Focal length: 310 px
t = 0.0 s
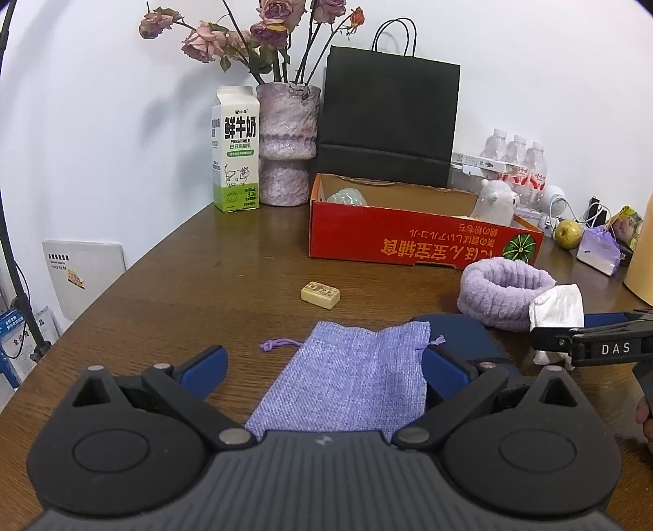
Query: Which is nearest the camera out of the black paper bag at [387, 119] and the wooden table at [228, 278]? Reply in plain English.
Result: Of the two, the black paper bag at [387, 119] and the wooden table at [228, 278], the one nearest the camera is the wooden table.
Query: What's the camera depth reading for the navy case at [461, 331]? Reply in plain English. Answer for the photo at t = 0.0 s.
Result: The distance between the lens and the navy case at [461, 331] is 208 mm.
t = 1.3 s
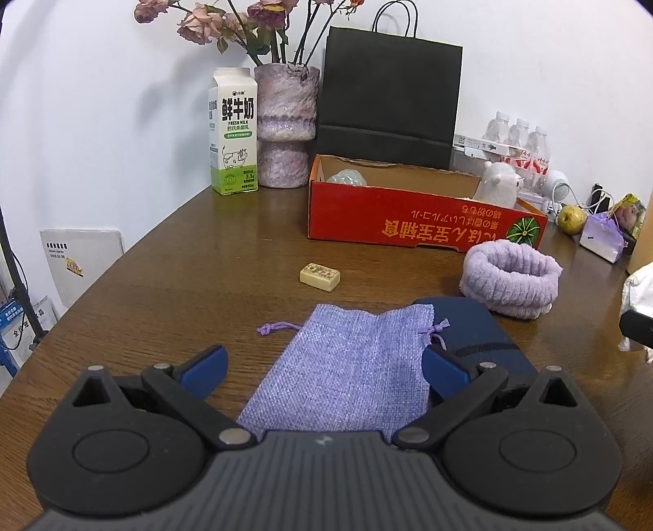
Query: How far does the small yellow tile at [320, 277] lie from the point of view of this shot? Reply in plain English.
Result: The distance between the lens and the small yellow tile at [320, 277] is 267 mm.
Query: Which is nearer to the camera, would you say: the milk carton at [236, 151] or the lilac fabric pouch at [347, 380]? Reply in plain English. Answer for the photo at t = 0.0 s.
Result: Weighing the milk carton at [236, 151] against the lilac fabric pouch at [347, 380] for camera distance, the nearer is the lilac fabric pouch.
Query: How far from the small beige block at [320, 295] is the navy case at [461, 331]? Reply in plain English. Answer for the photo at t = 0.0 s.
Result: The direct distance between the navy case at [461, 331] and the small beige block at [320, 295] works out to 127 mm.
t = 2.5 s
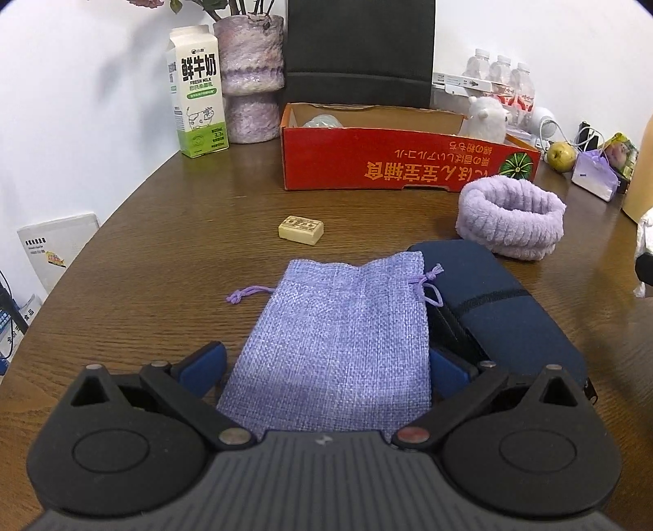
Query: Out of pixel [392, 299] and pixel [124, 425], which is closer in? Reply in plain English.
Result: When pixel [392, 299] and pixel [124, 425] are compared by distance to the camera, the closer is pixel [124, 425].
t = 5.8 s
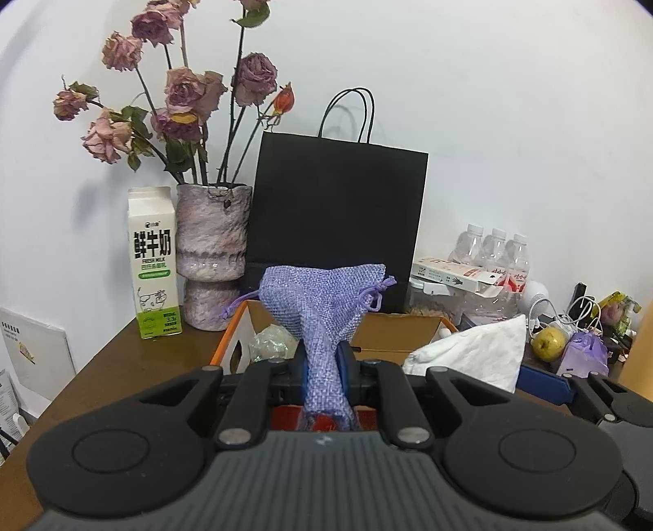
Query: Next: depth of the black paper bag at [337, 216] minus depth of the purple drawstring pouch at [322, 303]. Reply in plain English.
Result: With the purple drawstring pouch at [322, 303] set to zero depth, the black paper bag at [337, 216] sits at 280 mm.
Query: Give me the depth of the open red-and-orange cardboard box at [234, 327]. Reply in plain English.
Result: Measured from the camera, the open red-and-orange cardboard box at [234, 327] is 370 mm away.
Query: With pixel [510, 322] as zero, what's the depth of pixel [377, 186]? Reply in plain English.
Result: Subtracting the depth of pixel [510, 322] from that of pixel [377, 186] gives 256 mm.
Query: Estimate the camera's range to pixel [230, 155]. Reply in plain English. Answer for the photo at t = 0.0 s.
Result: Pixel [230, 155] sits 480 mm from the camera.
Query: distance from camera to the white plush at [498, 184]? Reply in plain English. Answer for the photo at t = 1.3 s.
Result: As far as I can tell, the white plush at [498, 184] is 350 mm from the camera.
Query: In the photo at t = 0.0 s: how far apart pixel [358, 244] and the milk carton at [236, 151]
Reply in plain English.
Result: The Euclidean distance from pixel [358, 244] to the milk carton at [236, 151] measures 290 mm.
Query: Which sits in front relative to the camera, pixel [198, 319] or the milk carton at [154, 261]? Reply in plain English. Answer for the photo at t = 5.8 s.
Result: Between the milk carton at [154, 261] and pixel [198, 319], the nearer to the camera turns out to be the milk carton at [154, 261].
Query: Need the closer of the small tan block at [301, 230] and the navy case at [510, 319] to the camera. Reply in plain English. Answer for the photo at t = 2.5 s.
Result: Of the small tan block at [301, 230] and the navy case at [510, 319], the shallower in depth is the navy case.
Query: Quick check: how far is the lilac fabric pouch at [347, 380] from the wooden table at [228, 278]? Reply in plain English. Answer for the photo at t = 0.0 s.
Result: The distance separating the lilac fabric pouch at [347, 380] and the wooden table at [228, 278] is roughly 182 mm.
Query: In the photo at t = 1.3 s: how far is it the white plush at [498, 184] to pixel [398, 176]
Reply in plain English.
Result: The actual distance between the white plush at [498, 184] and pixel [398, 176] is close to 211 mm.
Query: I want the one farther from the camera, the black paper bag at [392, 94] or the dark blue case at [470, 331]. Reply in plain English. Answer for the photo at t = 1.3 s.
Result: Of the black paper bag at [392, 94] and the dark blue case at [470, 331], the one farther from the camera is the black paper bag.
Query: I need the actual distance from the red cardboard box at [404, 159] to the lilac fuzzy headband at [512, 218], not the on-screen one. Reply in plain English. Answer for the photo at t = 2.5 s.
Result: The estimated distance from the lilac fuzzy headband at [512, 218] to the red cardboard box at [404, 159] is 145 mm.
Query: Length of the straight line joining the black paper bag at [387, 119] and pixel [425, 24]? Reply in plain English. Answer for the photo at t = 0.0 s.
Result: The direct distance between the black paper bag at [387, 119] and pixel [425, 24] works out to 293 mm.
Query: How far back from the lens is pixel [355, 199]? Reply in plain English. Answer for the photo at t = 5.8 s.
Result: The range from the camera to pixel [355, 199] is 431 mm.
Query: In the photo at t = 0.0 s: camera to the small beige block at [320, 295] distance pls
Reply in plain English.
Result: The scene depth at the small beige block at [320, 295] is 274 mm.
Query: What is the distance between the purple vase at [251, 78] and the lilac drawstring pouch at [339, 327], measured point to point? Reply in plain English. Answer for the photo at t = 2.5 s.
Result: The estimated distance from the lilac drawstring pouch at [339, 327] to the purple vase at [251, 78] is 445 mm.
